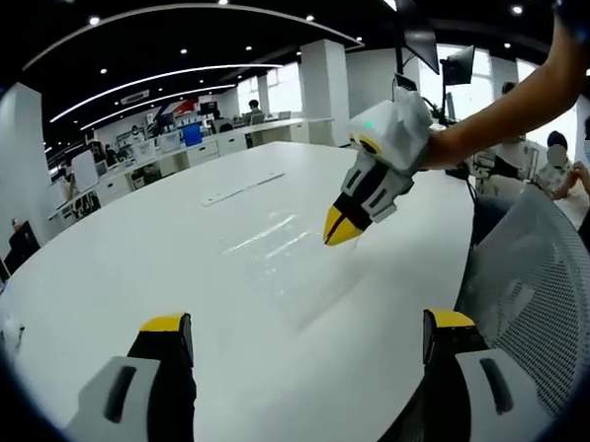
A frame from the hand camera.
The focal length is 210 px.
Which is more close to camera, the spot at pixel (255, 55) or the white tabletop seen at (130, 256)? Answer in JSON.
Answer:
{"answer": "white tabletop seen at (130, 256)"}
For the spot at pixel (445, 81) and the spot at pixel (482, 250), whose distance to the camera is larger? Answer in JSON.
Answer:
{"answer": "spot at pixel (445, 81)"}
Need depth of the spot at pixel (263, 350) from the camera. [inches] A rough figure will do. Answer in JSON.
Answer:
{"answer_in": 8}
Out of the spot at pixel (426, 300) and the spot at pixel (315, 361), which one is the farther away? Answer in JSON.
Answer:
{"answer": "spot at pixel (426, 300)"}
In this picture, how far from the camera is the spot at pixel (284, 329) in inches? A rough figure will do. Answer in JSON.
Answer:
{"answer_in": 9}
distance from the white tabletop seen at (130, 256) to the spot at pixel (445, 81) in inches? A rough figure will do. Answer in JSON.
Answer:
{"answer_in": 79}
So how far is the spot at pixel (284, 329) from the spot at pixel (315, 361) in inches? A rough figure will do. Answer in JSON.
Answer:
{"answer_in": 2}
